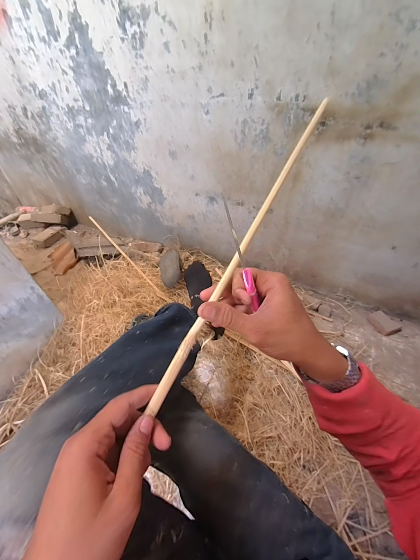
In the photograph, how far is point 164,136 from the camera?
1025mm

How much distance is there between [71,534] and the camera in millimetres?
153

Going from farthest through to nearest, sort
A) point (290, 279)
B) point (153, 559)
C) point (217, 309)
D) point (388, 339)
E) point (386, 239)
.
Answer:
point (290, 279), point (388, 339), point (386, 239), point (153, 559), point (217, 309)

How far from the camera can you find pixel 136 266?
50.07 inches

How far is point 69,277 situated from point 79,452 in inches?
53.50

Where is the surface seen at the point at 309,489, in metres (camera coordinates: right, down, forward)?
(0.282, 0.596, 0.663)

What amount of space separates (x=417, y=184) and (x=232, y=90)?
0.687 metres

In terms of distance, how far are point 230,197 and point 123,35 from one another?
688mm

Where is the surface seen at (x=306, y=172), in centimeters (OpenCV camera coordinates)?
(36.2, -40.2, 87.5)

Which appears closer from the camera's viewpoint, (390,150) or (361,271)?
(390,150)

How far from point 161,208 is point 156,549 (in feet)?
4.120

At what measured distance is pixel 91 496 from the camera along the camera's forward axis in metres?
0.166

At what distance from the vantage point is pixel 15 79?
116.5 cm

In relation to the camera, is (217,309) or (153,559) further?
(153,559)

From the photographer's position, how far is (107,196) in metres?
1.431

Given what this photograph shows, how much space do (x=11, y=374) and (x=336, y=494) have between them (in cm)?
114.2

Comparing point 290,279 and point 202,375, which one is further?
point 290,279

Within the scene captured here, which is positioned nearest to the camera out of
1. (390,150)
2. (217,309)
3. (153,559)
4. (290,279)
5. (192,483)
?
(217,309)

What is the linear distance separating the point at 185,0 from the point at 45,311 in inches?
45.60

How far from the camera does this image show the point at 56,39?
0.959 meters

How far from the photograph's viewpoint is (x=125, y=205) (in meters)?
1.410

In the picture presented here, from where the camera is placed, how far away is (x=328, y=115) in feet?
2.434

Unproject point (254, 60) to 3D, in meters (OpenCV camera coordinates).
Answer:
(0.140, -0.693, 0.739)
